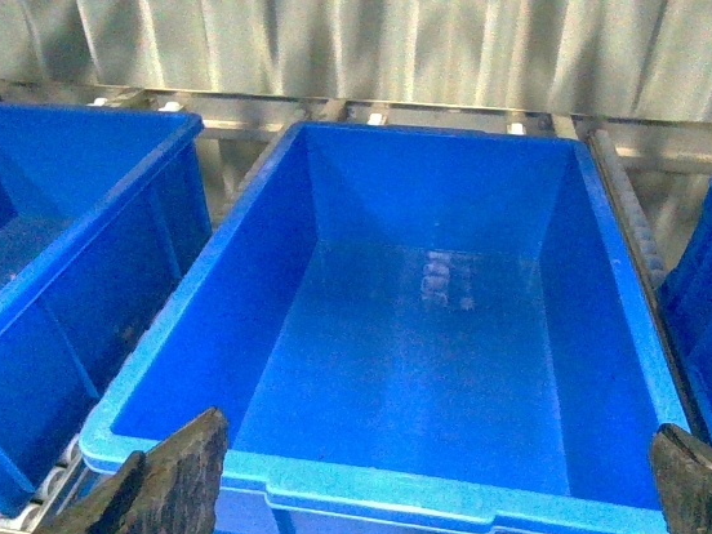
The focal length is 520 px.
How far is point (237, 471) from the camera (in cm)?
27.6
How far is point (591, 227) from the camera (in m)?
0.505
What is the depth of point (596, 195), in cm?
53.0
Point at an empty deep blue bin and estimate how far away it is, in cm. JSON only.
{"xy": [364, 484], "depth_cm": 26.7}
